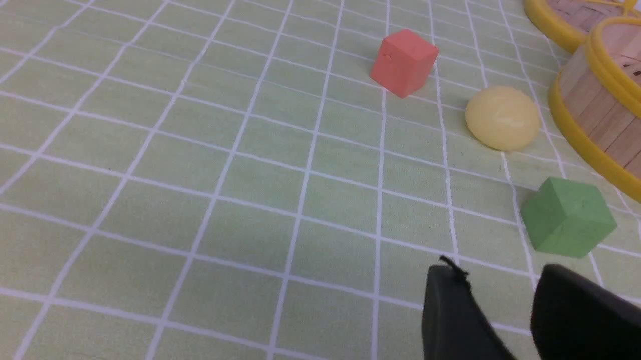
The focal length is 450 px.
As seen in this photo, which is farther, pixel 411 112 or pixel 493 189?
pixel 411 112

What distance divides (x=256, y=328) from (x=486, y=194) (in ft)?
0.615

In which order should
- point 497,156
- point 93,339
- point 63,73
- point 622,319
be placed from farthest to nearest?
point 497,156 → point 63,73 → point 93,339 → point 622,319

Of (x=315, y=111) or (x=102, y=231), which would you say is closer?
(x=102, y=231)

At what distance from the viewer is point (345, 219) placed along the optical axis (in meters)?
0.263

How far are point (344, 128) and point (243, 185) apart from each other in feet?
0.314

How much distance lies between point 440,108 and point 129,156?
0.796ft

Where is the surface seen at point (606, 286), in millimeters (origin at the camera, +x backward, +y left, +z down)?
(-280, -175, 62)

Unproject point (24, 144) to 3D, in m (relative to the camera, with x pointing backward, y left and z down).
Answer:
(-0.243, 0.160, -0.022)

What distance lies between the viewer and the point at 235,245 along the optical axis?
232 millimetres

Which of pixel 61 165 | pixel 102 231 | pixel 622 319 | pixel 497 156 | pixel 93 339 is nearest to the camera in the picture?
pixel 622 319

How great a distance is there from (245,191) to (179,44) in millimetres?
152

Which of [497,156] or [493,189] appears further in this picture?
[497,156]

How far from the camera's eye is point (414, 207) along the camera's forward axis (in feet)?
0.936

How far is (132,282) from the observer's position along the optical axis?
0.205 metres

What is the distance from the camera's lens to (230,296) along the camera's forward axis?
212 mm

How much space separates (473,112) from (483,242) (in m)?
0.111

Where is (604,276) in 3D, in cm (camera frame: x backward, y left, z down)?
(-28.5, -17.6, 5.7)

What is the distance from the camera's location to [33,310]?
186 mm

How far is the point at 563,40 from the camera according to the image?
53.1 centimetres

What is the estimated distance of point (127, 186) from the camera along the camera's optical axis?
24.1 cm

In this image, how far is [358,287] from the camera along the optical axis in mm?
233

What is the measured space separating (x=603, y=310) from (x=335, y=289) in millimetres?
147
